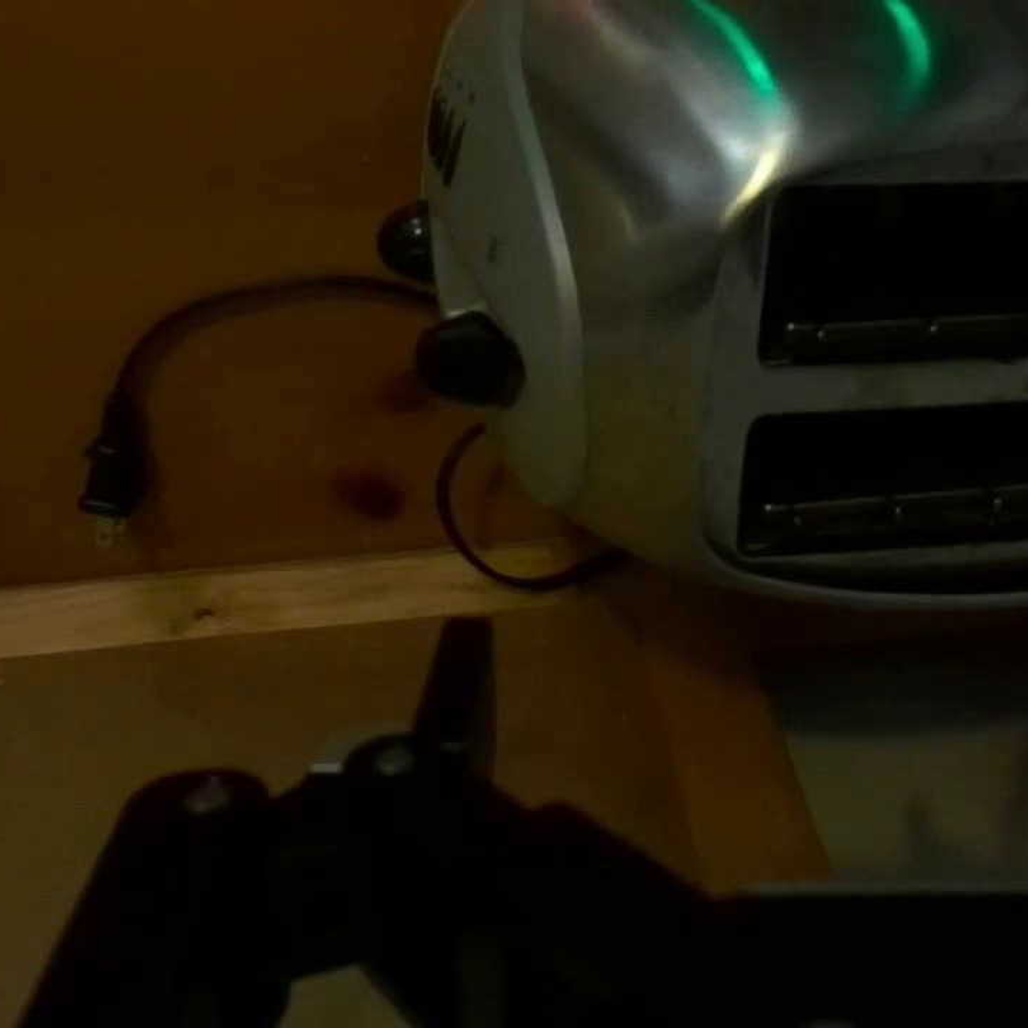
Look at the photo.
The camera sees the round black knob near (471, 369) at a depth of 24.3 centimetres.
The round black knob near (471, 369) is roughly 2.5 centimetres across.
